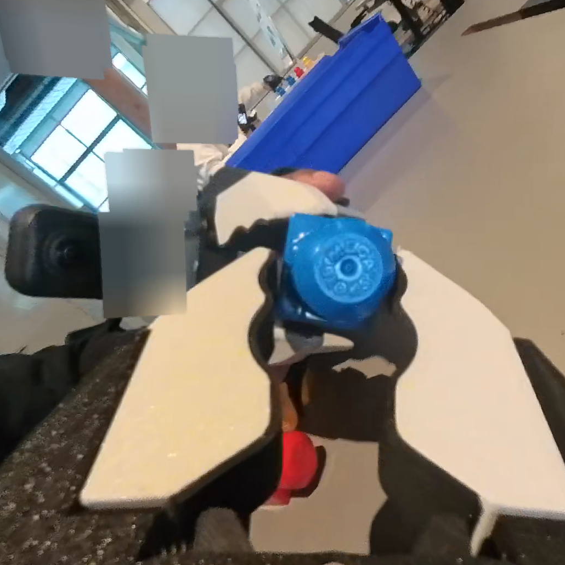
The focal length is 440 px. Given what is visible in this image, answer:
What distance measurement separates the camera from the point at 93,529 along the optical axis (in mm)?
61

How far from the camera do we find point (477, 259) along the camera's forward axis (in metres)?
0.237

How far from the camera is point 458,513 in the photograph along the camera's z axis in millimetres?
61

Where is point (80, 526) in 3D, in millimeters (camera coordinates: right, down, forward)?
(-25, 32, 62)

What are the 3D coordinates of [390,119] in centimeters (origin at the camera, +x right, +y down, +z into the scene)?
(15.0, -21.6, 56.4)

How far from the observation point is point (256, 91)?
2.764 meters

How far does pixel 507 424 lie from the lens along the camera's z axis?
0.223 ft

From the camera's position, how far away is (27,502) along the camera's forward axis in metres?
0.065

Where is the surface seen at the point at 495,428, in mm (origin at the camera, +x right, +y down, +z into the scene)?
(35, 23, 68)

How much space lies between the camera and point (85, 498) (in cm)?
6.5

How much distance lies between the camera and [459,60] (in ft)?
1.658

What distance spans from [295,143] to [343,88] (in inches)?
3.52

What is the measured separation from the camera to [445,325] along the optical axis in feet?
0.295
